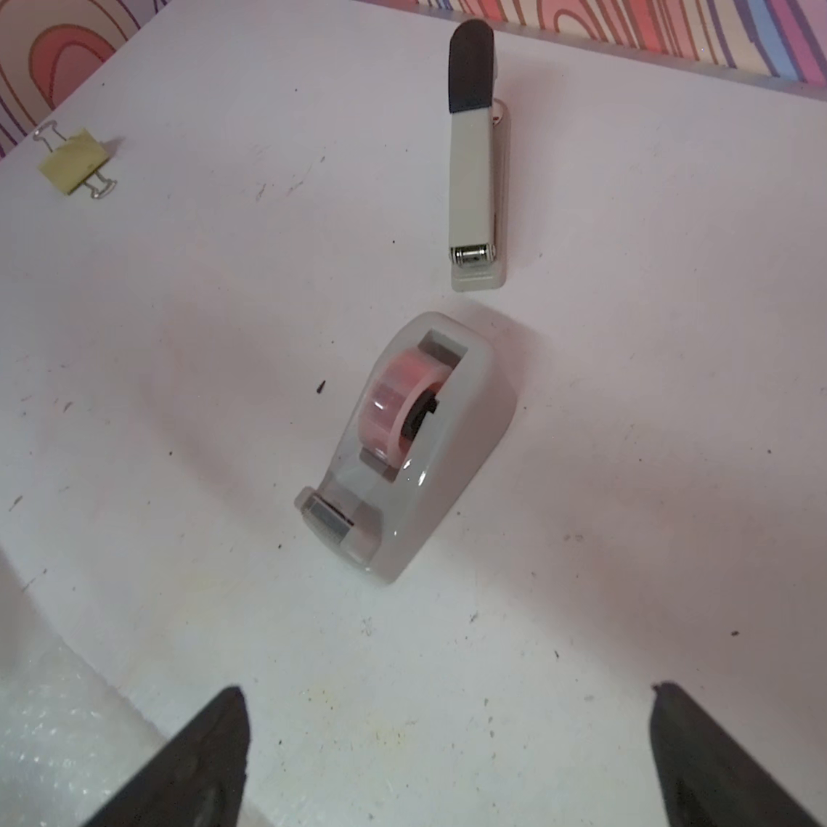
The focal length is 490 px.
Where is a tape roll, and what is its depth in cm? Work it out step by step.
Pixel: (406, 388)
Endpoints: (371, 452), (426, 353)
Span in pixels = sqrt((426 - 371)^2 + (452 - 353)^2) = 113 px
Actual span ≈ 4.8 cm
Depth = focal length * actual span / span in pixels = 490 * 4.8 / 113 = 20.8 cm
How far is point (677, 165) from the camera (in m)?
0.30
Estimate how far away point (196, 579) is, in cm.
26.1
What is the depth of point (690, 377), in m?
0.25
